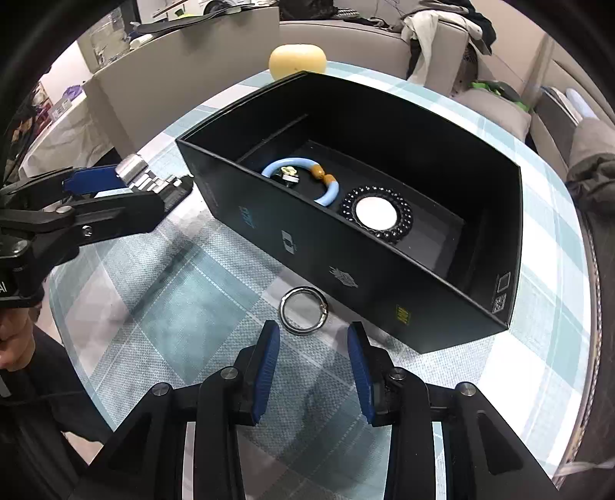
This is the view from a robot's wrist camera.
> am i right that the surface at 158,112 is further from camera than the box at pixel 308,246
yes
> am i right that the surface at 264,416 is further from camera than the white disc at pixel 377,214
no
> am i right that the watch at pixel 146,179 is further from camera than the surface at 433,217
no
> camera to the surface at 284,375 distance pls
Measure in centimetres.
11.9
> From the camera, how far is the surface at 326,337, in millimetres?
128
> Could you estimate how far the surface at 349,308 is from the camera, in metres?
0.135
